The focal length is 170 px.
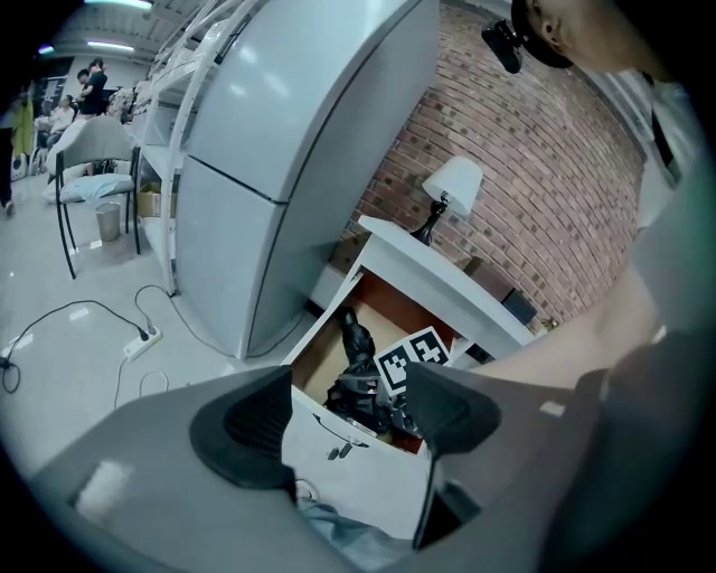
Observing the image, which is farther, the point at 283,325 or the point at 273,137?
the point at 283,325

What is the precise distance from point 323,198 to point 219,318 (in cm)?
57.3

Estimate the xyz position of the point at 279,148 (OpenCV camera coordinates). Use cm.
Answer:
(-14.5, -26.3, 25.9)

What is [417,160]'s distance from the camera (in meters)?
0.68

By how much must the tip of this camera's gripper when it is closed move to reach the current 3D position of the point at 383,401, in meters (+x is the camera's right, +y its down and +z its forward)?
(0.039, 0.138, 0.132)

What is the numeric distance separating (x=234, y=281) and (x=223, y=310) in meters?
0.17

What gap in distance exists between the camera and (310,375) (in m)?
0.34

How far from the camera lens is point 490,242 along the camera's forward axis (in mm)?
685

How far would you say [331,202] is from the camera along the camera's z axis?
53.3cm

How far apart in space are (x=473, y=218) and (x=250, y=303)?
97.9cm

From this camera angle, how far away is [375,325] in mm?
453

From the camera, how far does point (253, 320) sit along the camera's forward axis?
1.705 feet

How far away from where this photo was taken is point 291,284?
2.176 ft

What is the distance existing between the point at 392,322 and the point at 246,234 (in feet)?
1.47

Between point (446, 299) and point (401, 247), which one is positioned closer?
point (401, 247)

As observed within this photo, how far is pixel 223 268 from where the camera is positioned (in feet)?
1.40

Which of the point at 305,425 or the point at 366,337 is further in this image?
the point at 305,425

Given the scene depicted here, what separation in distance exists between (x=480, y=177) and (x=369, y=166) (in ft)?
1.43

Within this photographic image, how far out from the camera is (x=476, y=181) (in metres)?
0.49

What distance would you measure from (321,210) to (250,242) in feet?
0.81

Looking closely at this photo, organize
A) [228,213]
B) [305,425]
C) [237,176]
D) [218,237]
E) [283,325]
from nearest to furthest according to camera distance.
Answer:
[237,176], [228,213], [218,237], [305,425], [283,325]

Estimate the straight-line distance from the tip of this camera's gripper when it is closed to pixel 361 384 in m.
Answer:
0.21

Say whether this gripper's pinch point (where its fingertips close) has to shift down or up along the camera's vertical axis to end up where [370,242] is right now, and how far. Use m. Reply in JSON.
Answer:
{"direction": "up", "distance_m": 0.137}

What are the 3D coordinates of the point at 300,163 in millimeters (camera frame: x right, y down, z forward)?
(-109, -244, 292)

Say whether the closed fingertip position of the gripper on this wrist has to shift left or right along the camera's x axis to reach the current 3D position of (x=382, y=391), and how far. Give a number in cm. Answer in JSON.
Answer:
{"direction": "right", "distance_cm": 3.7}

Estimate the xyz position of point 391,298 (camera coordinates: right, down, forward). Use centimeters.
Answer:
(9.8, 3.8, 44.6)

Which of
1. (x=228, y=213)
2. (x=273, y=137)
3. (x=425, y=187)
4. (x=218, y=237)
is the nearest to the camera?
(x=273, y=137)
